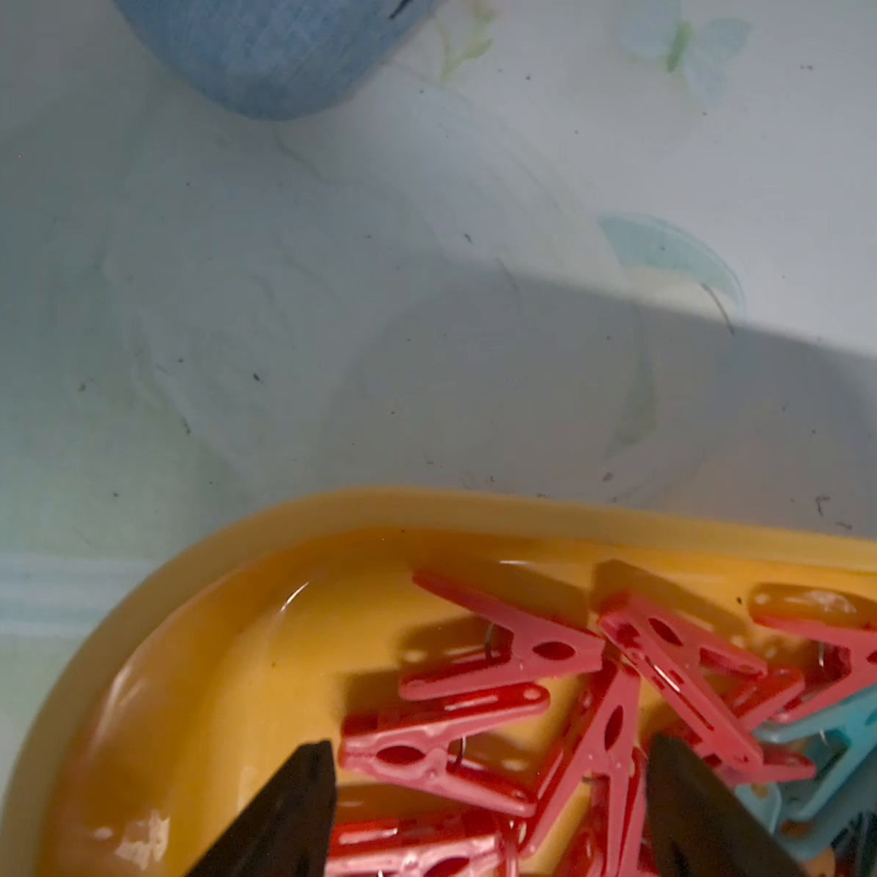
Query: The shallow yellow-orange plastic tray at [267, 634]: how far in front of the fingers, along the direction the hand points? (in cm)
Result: 3.0 centimeters
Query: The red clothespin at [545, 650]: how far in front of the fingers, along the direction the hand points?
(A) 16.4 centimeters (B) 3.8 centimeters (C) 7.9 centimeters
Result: B
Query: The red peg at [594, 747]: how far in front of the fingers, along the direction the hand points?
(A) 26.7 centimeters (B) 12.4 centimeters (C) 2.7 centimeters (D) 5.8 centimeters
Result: C
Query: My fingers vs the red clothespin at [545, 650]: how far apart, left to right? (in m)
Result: right 0.015 meters
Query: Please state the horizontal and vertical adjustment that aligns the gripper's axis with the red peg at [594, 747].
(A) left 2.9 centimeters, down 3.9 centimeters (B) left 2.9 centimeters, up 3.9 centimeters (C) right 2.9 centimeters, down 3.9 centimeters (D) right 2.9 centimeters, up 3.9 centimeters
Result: C
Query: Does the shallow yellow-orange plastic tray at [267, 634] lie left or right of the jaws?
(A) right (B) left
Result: B
